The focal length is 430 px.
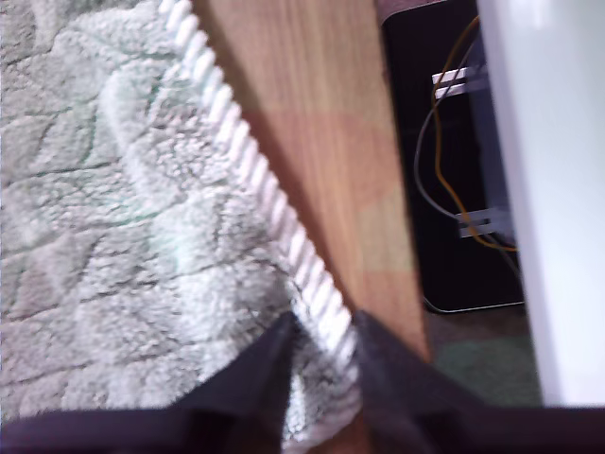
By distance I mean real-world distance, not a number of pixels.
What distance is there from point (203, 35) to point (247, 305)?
0.079 meters

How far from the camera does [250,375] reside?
0.092m

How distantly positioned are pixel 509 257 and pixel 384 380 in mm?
727

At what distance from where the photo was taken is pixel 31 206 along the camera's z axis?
0.132 metres

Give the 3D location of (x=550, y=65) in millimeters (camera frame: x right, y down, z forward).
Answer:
(67, -46, 119)

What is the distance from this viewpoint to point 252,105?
132 millimetres

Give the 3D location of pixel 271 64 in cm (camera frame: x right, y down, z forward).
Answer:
(-1.1, -5.1, 13.1)

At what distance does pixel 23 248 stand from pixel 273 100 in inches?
3.60

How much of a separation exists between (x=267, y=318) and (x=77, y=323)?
6.2 centimetres

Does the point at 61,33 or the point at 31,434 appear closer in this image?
the point at 31,434

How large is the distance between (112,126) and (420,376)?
10.8 cm

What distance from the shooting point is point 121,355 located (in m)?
0.141

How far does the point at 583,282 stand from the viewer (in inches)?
4.72

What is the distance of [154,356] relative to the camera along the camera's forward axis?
140 mm

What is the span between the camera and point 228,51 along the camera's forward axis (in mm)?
133

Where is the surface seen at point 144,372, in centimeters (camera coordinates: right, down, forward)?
(-5.4, 4.6, 14.1)

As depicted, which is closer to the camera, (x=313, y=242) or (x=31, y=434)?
(x=31, y=434)

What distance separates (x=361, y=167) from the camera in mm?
129

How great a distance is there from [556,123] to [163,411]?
0.397 ft

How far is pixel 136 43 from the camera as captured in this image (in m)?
0.125
